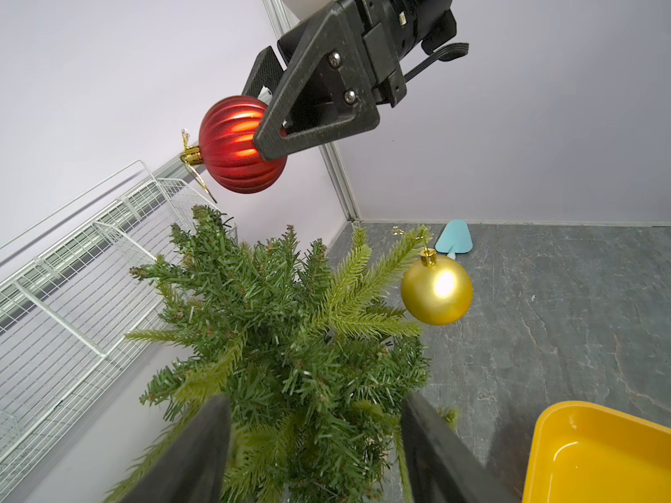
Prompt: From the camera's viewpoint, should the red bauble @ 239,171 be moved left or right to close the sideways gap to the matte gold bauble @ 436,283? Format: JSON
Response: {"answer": "right"}

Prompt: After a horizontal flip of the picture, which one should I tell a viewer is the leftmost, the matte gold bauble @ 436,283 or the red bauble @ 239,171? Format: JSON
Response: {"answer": "the matte gold bauble"}

